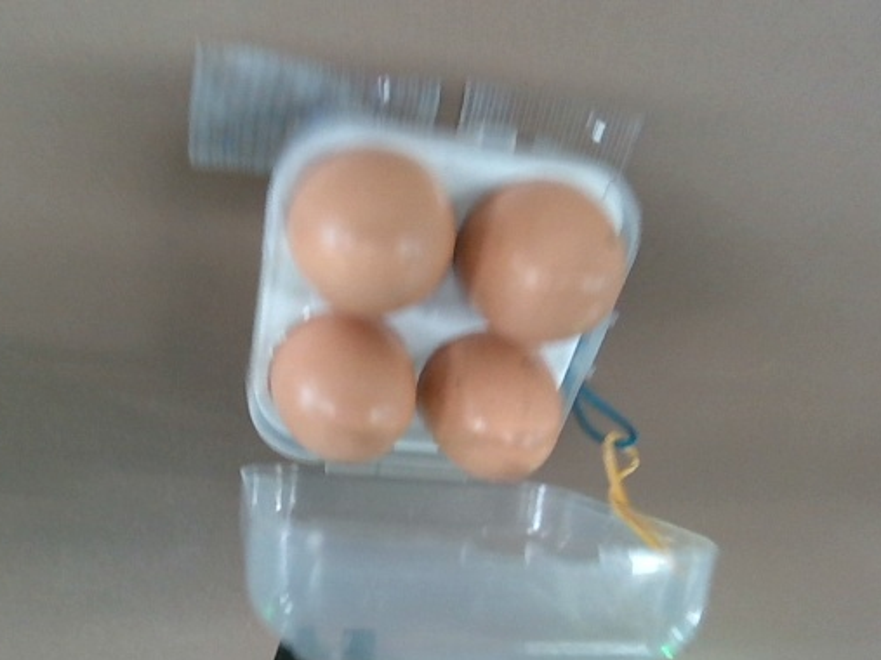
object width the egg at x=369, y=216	4.4 cm.
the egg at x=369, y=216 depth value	16.8 cm.
